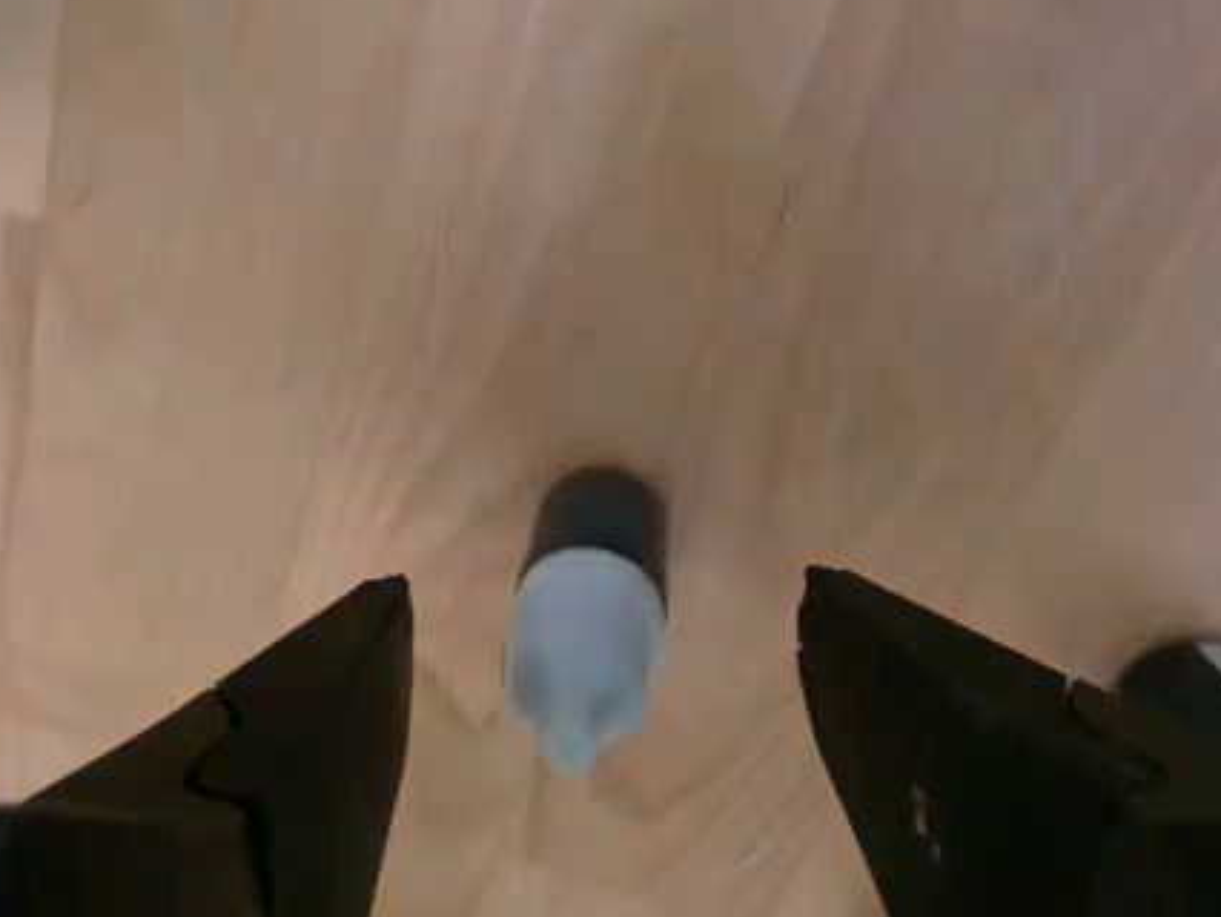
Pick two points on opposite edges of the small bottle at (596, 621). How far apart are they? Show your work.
Real span ≈ 1.5 cm
Opposite edges: (517, 609), (659, 631)
Span in the image = sqrt((659 - 517)^2 + (631 - 609)^2) = 144 px
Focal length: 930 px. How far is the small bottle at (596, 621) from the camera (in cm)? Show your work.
Depth = focal length * real span / span in the image = 930 * 1.5 / 144 = 9.7 cm
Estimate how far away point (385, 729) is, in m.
0.09
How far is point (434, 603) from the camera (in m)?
0.14
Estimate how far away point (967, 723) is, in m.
0.07
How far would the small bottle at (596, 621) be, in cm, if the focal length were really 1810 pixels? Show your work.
Depth = focal length * real span / span in the image = 1810 * 1.5 / 144 = 18.9 cm
